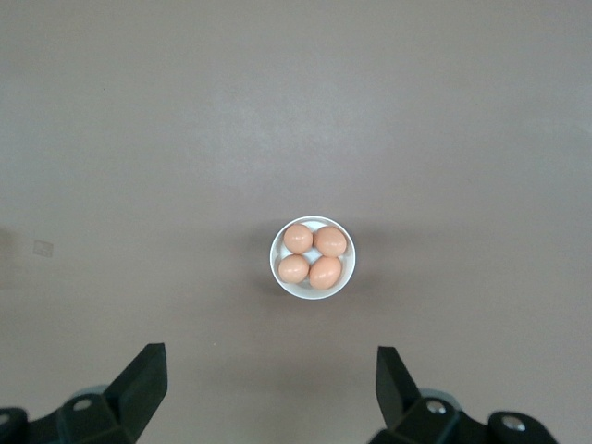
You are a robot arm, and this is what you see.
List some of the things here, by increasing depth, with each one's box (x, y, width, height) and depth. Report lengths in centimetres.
brown egg: [283, 224, 31, 30]; 49.3 cm
brown egg: [314, 227, 33, 30]; 49.8 cm
brown egg: [278, 254, 32, 29]; 49.8 cm
brown egg: [309, 256, 32, 34]; 50.3 cm
white bowl: [270, 216, 85, 84]; 52.1 cm

